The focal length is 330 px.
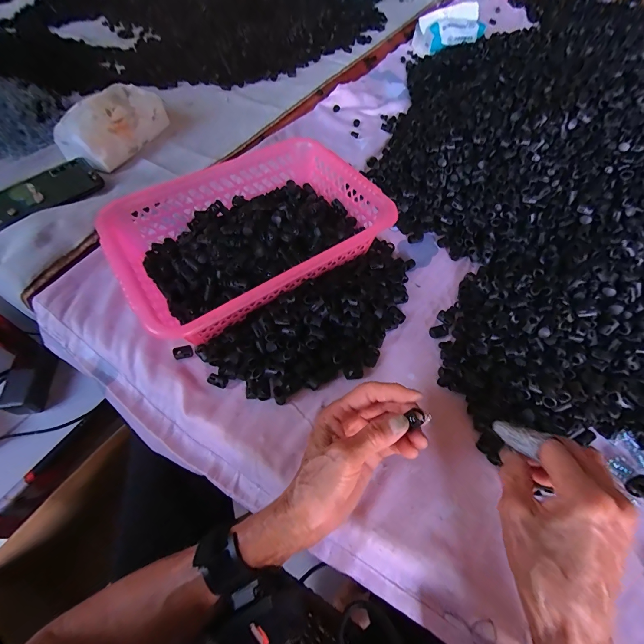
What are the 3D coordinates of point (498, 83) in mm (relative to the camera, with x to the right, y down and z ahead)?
(285, -386, 538)

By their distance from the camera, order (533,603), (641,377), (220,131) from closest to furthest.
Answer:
(533,603)
(641,377)
(220,131)

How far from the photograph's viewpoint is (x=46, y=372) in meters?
0.643

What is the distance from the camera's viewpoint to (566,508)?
0.672 feet

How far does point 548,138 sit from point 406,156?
188mm

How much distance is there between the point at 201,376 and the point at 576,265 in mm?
451

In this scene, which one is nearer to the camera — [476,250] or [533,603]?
[533,603]

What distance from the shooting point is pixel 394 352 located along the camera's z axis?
37.5 centimetres

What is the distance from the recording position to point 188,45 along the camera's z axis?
0.697 meters

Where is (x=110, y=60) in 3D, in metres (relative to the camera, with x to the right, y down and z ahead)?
(-0.457, -0.564, 0.720)

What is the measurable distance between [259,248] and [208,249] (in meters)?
0.057

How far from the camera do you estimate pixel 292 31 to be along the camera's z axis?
30.03 inches

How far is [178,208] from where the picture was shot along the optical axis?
16.97 inches

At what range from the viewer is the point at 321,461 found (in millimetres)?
248

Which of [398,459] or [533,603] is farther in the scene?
[398,459]

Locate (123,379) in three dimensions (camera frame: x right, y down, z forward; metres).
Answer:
(-0.219, 0.064, 0.368)

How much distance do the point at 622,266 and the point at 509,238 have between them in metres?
0.123

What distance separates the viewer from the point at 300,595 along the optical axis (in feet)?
1.489

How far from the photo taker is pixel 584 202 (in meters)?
0.423

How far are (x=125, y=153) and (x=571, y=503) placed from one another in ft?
2.261

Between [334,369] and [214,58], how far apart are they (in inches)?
28.63

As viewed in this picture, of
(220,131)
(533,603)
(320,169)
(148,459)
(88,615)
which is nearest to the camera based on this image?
(533,603)

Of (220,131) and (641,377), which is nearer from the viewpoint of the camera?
(641,377)
